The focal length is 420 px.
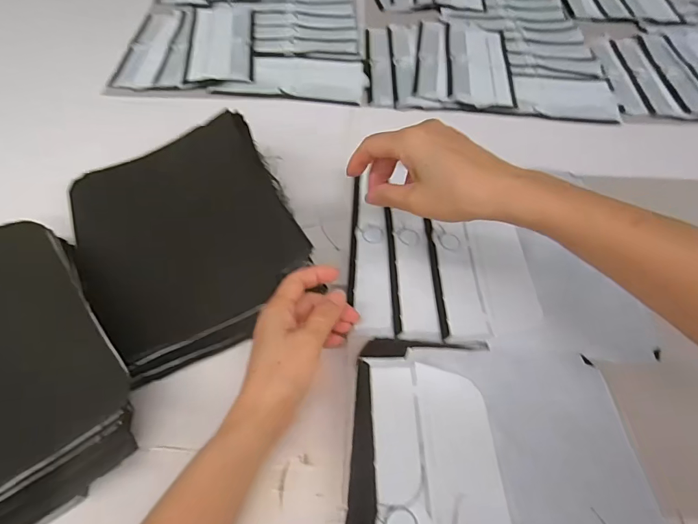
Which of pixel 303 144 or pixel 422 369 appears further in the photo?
pixel 303 144

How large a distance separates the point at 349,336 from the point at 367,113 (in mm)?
351

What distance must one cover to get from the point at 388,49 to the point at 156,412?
639mm

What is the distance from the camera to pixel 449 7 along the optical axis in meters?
0.772

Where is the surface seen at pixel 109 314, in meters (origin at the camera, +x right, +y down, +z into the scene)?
(-0.212, 0.047, 0.370)

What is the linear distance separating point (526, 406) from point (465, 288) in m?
0.118

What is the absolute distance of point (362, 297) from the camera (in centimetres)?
39.7

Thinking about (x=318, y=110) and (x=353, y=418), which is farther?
(x=318, y=110)

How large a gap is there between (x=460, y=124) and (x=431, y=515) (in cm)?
48.9

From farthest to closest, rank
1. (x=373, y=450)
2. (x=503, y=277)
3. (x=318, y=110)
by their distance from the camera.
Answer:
(x=318, y=110)
(x=503, y=277)
(x=373, y=450)

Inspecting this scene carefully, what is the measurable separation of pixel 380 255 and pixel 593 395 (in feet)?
0.718

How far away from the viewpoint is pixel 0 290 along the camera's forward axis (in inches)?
14.35

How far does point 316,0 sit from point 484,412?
0.768 m

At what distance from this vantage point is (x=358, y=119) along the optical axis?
0.582 m

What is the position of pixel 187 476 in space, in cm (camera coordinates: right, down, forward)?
(-10.6, 14.1, 27.5)

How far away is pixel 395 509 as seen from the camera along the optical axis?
0.936ft

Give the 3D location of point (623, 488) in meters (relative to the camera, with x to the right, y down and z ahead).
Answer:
(0.193, 0.159, 0.295)

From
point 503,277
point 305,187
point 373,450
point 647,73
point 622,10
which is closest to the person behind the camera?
point 373,450

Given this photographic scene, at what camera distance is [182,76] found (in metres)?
0.629

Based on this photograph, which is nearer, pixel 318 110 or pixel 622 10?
pixel 318 110

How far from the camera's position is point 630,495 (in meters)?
0.292

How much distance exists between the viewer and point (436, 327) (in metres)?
0.374

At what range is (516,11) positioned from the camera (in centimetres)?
77.3
